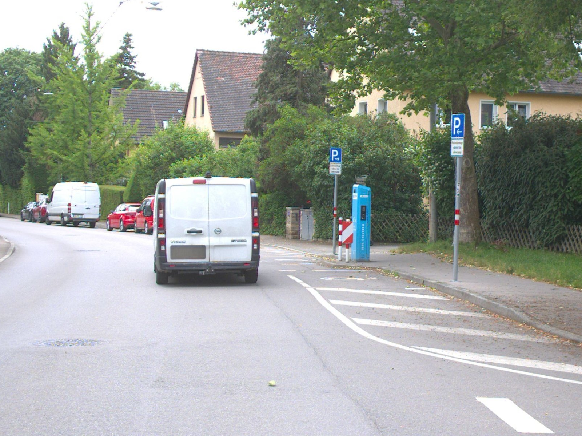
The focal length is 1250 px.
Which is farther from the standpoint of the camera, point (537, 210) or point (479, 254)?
point (537, 210)

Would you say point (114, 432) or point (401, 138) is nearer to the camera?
point (114, 432)

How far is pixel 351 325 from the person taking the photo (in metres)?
15.7

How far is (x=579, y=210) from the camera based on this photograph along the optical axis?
30.2 metres

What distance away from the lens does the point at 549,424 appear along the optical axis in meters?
8.88

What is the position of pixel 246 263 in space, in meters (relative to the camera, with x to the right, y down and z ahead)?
(-0.76, 0.79, 21.43)

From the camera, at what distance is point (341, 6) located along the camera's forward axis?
28.5 meters

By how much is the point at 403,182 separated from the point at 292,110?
6.28 meters

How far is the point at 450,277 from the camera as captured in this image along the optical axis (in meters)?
23.7

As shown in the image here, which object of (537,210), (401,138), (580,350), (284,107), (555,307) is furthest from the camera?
(284,107)

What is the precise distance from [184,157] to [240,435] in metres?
63.3

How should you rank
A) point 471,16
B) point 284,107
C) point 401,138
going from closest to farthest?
point 471,16, point 401,138, point 284,107

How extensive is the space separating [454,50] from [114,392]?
21.0 m

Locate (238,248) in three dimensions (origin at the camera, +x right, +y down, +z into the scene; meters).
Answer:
(-0.90, 0.52, 21.40)

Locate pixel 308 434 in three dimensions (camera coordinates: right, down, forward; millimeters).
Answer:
(117, 1418, 8233)

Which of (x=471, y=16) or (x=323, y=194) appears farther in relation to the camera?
(x=323, y=194)

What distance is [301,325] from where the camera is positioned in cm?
1564

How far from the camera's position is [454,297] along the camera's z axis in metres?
20.6

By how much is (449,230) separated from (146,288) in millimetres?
16200

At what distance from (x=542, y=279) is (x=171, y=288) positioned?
694 cm

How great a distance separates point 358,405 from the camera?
9.36 m

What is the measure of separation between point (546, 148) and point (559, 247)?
2463mm

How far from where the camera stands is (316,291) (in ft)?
70.2
